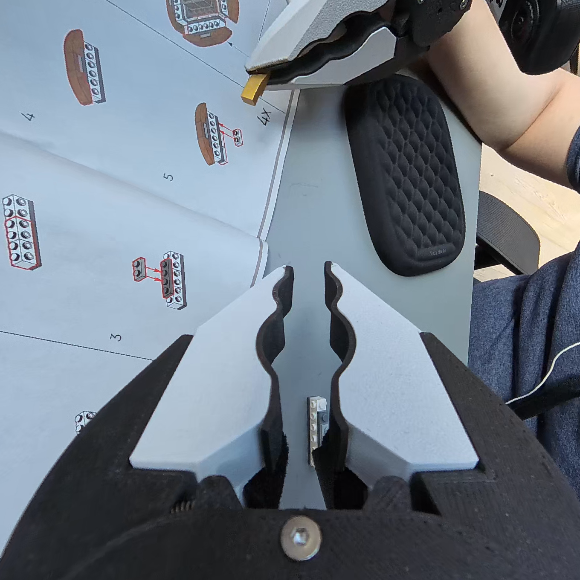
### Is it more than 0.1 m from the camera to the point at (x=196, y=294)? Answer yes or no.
yes

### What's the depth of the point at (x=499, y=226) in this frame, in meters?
I'd say 0.523 m.

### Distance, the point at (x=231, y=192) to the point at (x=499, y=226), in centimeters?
About 46.8 cm, straight-line.

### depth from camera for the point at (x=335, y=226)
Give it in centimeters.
I'd estimate 28.2 cm.

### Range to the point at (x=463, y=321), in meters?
0.357 m, roughly.

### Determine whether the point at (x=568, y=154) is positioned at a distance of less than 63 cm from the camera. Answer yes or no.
yes

